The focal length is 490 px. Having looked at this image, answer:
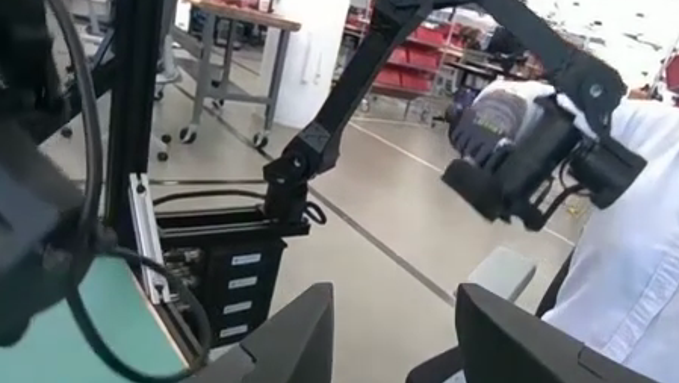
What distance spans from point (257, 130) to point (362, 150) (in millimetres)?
1008

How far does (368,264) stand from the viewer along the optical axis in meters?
2.578

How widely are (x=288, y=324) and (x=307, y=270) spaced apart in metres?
2.328

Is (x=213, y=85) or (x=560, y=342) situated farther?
(x=213, y=85)

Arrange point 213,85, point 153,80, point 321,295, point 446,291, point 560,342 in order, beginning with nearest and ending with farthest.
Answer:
point 560,342
point 321,295
point 153,80
point 446,291
point 213,85

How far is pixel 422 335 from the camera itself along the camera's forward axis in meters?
2.107

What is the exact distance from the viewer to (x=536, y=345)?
7.2 cm

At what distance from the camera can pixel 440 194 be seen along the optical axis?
3.956 meters

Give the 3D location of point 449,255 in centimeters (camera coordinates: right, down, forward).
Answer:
(66.4, 38.4, 291.6)

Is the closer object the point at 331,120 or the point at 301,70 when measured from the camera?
the point at 331,120

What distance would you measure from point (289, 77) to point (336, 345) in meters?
2.633

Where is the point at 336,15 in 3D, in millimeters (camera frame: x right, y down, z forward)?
(-22, -1367, 3904)

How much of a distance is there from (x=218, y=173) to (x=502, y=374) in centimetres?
314.9

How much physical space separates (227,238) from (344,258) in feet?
6.357

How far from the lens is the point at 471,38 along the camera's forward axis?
5922 millimetres

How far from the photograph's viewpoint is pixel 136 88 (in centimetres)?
53.0

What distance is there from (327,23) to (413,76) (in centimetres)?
229.1

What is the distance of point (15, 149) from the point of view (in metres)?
0.194

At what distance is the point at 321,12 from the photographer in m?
3.883

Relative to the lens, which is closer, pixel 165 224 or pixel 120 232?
pixel 120 232

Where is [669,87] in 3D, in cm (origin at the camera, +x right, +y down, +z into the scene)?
(209.2, -66.1, 306.5)

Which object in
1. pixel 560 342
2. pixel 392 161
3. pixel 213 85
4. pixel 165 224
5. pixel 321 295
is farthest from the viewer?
pixel 392 161

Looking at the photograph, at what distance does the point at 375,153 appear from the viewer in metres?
4.556
